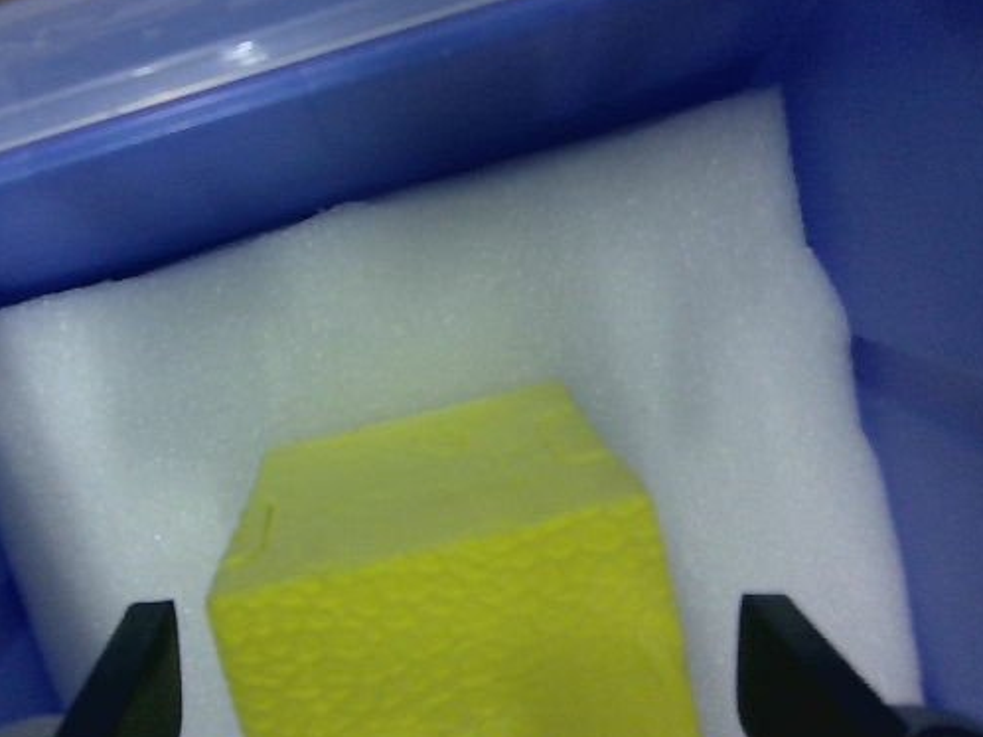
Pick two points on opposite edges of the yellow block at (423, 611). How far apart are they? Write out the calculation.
Actual size ≈ 6.8 cm
Edges: (219, 650), (665, 566)
Size in the image = √((665 - 219)² + (650 - 566)²) = 454 px
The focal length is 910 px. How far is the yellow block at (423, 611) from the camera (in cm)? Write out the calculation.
Distance = focal length · actual size / size in the image = 910 · 6.8 / 454 = 13.6 cm
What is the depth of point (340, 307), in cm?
19.0
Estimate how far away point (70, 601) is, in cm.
19.2
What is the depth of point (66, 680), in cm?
19.8
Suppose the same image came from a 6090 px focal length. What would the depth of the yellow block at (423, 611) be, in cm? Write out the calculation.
Distance = focal length · actual size / size in the image = 6090 · 6.8 / 454 = 91.2 cm
